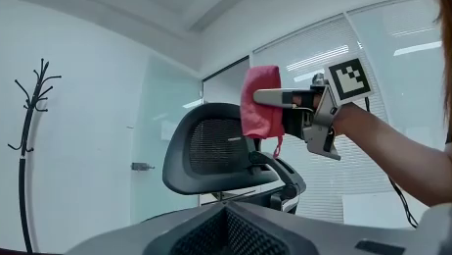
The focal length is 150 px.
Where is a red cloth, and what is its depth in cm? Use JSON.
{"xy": [260, 120], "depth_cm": 27.4}
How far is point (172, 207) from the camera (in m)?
1.576
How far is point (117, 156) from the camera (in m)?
1.293
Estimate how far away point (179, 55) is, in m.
2.140
